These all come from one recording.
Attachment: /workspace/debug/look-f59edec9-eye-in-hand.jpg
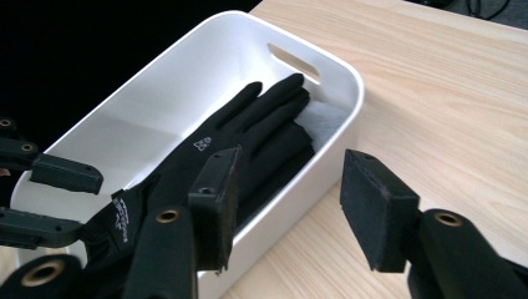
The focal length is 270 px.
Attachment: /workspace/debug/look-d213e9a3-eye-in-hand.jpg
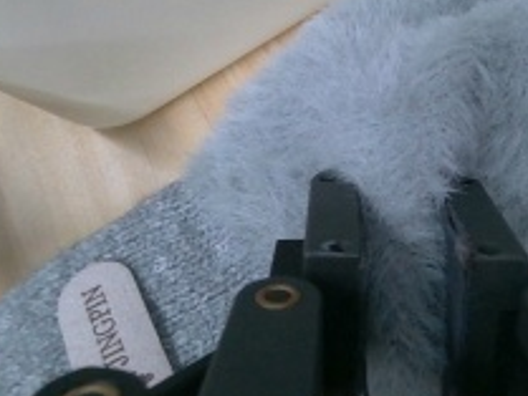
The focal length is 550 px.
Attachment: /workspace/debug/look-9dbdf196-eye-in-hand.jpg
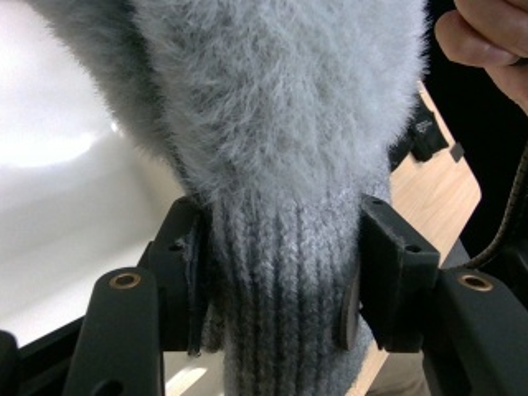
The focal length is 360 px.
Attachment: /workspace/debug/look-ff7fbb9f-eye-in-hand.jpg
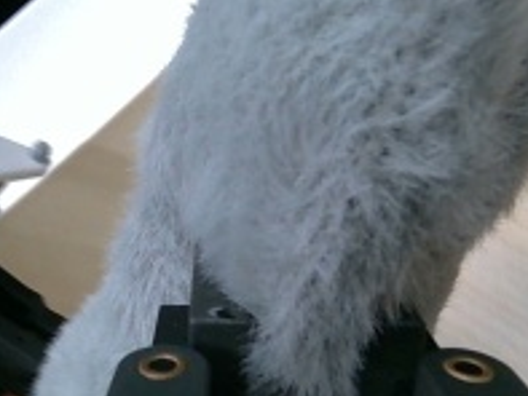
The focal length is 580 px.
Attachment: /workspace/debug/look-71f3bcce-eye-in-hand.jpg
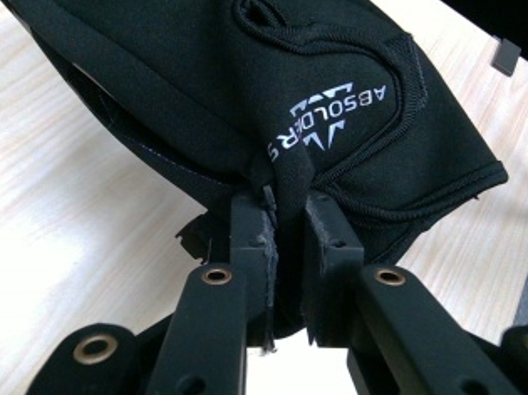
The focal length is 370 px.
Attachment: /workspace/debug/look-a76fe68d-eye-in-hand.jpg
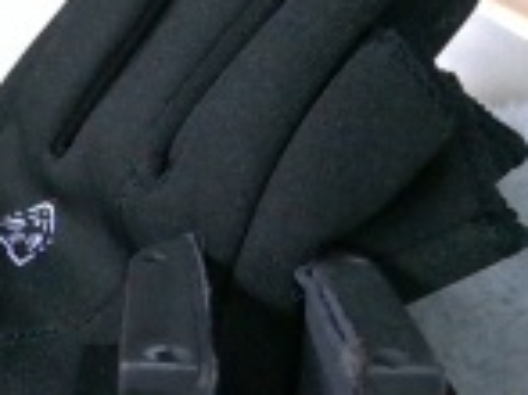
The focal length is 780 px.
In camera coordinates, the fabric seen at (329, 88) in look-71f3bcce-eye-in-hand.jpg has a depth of 8.9 centimeters.
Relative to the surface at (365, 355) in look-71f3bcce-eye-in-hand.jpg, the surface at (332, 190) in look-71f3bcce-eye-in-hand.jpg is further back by 2.6 centimeters.
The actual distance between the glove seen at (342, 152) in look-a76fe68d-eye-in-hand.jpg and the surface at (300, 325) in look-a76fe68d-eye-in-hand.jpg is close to 2.1 centimeters.
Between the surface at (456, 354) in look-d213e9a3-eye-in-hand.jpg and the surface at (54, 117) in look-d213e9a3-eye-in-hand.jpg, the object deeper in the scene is the surface at (54, 117) in look-d213e9a3-eye-in-hand.jpg.
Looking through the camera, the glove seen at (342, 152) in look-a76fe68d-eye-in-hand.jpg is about 9.5 centimeters away.
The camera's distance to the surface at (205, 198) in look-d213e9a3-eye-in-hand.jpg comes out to 10.1 centimeters.
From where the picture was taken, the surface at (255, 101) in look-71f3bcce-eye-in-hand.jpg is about 8.4 centimeters away.
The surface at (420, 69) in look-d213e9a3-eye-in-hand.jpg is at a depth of 8.5 centimeters.
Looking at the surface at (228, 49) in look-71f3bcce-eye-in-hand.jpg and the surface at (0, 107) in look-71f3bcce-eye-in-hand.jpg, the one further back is the surface at (0, 107) in look-71f3bcce-eye-in-hand.jpg.
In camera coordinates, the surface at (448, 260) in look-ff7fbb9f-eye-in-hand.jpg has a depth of 8.3 centimeters.
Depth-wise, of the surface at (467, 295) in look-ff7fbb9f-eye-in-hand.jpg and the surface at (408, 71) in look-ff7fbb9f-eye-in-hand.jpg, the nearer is the surface at (408, 71) in look-ff7fbb9f-eye-in-hand.jpg.
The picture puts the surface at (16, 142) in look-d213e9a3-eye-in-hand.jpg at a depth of 23.0 centimeters.
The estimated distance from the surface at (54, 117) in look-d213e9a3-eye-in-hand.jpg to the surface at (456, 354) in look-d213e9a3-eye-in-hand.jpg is 19.5 centimeters.
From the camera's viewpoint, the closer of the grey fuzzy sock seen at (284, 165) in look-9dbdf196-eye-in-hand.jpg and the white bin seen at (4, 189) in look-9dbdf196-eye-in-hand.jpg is the grey fuzzy sock.
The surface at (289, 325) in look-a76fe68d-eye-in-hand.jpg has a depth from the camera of 9.7 centimeters.
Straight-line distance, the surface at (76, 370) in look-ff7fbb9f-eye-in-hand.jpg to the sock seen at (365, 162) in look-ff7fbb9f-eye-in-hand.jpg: 9.1 centimeters.
